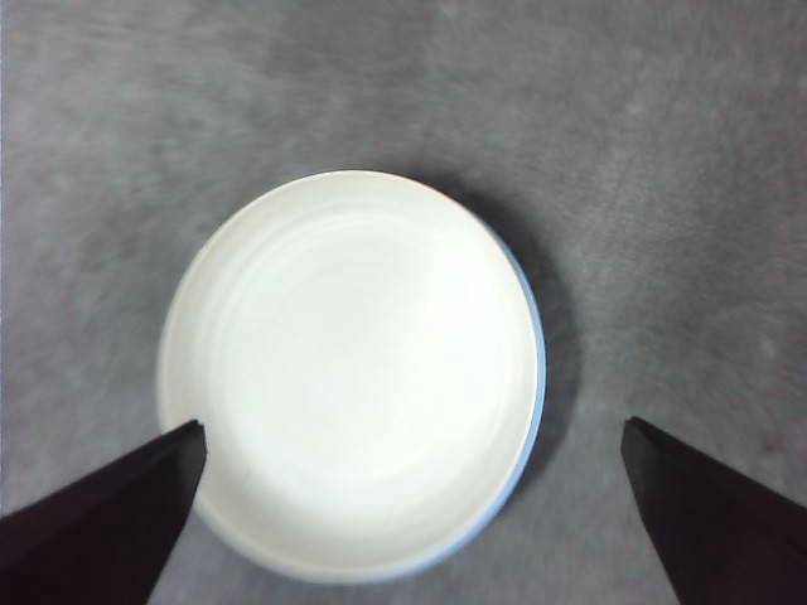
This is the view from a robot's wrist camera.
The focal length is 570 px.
- from the fingertips, is the white plate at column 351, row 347 under 30 cm away
Yes or no?
= Yes.
